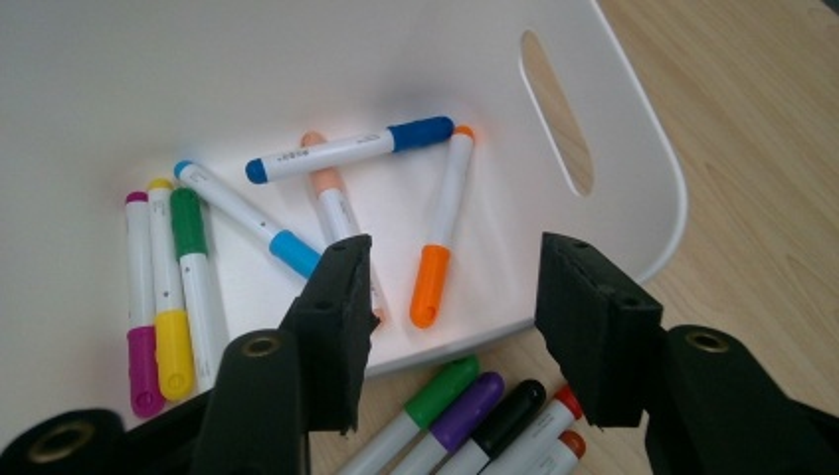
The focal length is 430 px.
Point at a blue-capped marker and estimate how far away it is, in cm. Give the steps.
Pixel: (347, 149)
Opposite edges: (245, 172), (454, 126)
Apparent size = sqrt((454 - 245)^2 + (172 - 126)^2) = 214 px
True size: about 13.3 cm
Distance from the camera = focal length * true size / apparent size = 430 * 13.3 / 214 = 26.7 cm
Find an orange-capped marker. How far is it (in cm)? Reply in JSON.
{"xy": [436, 246], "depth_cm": 25.5}
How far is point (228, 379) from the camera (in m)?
0.062
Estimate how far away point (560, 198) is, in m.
0.198
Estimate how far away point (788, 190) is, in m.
0.286
